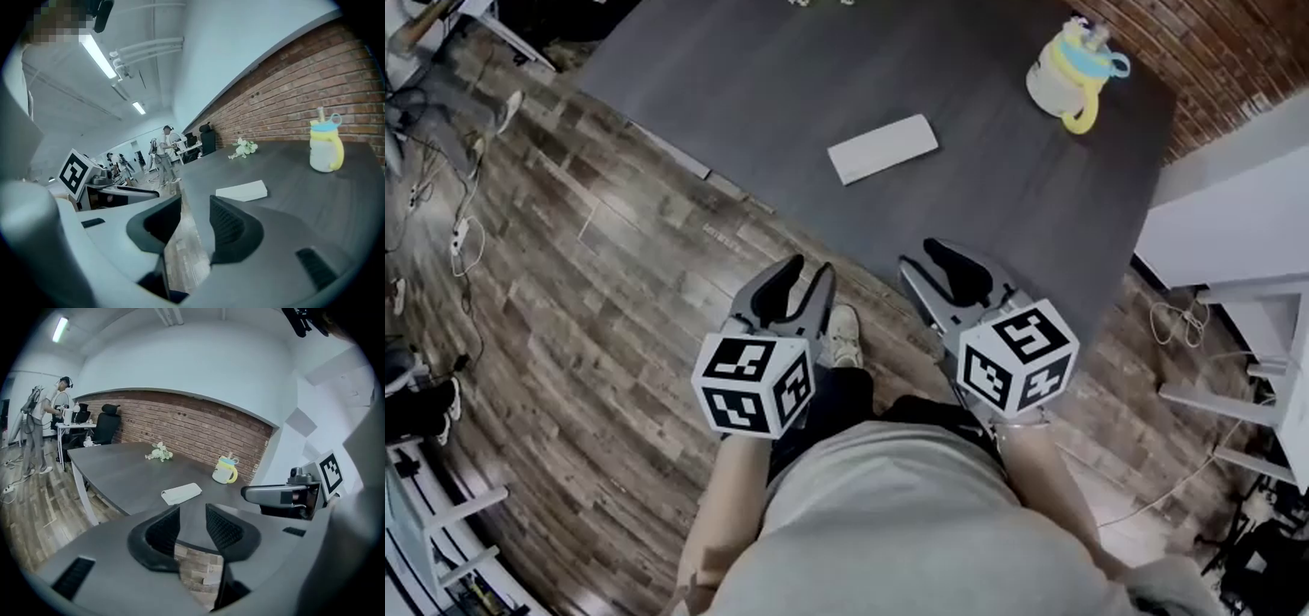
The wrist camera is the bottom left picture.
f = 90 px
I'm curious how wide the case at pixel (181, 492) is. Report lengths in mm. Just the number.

62

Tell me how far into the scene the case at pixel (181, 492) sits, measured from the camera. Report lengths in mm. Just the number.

323

